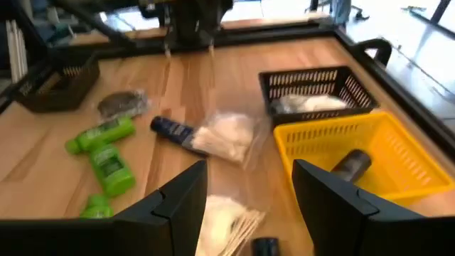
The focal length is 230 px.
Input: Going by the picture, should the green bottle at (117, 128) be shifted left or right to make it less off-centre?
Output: right
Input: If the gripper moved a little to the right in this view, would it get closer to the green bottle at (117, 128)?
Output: no
